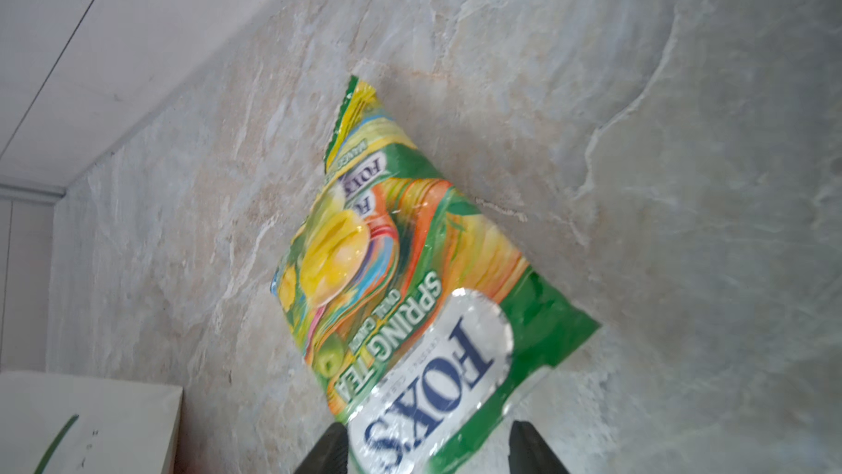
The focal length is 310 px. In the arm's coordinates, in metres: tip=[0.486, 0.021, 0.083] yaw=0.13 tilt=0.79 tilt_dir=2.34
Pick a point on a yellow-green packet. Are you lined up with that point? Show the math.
Yellow-green packet: pixel (408, 300)
Where the gripper would land if it went straight down: (458, 415)
Gap right in the picture ≈ -0.020 m
Gap up in the picture ≈ 0.040 m
Picture right, in the arm's axes = (cos(yaw), sin(yaw)) = (cos(0.13), sin(0.13)) = (0.992, 0.130)
Picture up, in the arm's axes = (-sin(yaw), cos(yaw)) = (-0.130, 0.992)
Move = gap right × picture right + gap up × picture up = -0.020 × (0.992, 0.130) + 0.040 × (-0.130, 0.992) = (-0.025, 0.037) m
Target = tip + move = (0.486, 0.021) + (-0.025, 0.037) = (0.461, 0.058) m
Length of the move = √((-0.025)² + 0.037²) = 0.045 m
Lined up (within 0.02 m)? 0.045 ≥ 0.02, so no
